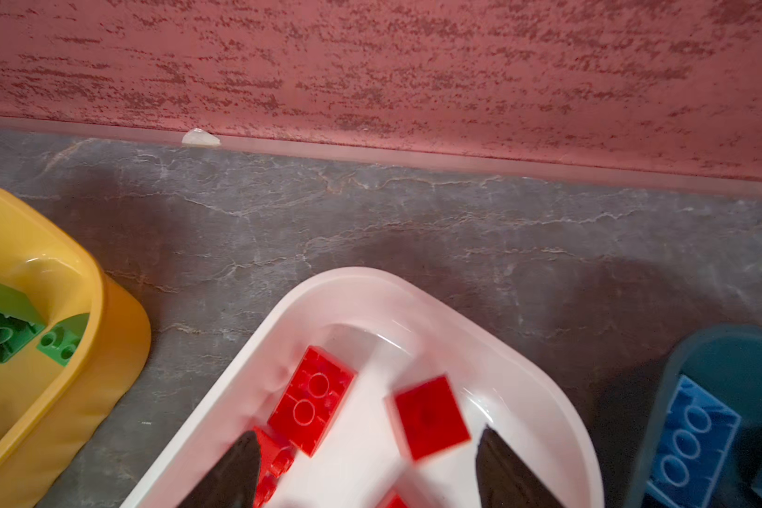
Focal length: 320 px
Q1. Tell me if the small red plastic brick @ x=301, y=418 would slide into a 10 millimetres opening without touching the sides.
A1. No

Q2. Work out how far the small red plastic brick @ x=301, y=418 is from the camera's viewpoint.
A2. About 175 millimetres from the camera.

